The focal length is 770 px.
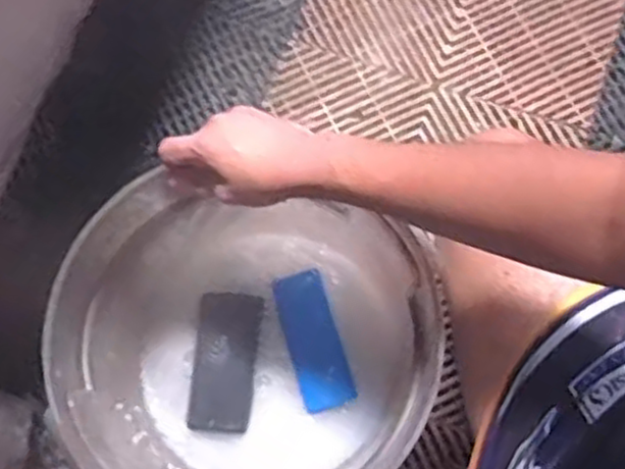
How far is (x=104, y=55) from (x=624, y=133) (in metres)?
0.650

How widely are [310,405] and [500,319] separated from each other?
24.2cm

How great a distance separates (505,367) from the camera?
610 mm

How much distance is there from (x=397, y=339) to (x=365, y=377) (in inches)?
1.99

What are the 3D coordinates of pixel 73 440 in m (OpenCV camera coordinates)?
(-0.183, 0.159, 0.593)

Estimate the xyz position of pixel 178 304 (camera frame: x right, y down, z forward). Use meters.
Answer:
(-0.142, 0.075, 0.820)

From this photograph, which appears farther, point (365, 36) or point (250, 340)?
point (365, 36)

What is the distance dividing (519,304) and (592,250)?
18.3 centimetres

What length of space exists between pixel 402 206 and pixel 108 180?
53.9 centimetres

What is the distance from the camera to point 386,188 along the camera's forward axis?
53.2cm

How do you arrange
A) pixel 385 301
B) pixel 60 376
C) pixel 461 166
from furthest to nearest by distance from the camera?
pixel 385 301 → pixel 60 376 → pixel 461 166

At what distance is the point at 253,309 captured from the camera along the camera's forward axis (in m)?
0.794

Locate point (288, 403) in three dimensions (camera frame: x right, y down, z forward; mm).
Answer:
(-25, 171, 779)

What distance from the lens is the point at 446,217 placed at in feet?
1.662

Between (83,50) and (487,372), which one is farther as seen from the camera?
(83,50)

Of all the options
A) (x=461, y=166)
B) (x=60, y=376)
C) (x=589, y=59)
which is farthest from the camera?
(x=589, y=59)

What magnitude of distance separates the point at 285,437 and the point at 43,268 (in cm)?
37.3

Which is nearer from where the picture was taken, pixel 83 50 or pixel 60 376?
pixel 60 376

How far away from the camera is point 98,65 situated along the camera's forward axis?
974 mm

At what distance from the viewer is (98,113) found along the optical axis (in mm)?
964

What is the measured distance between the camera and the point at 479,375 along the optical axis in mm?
630

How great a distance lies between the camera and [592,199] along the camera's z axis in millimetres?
425

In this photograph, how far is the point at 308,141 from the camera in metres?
0.577
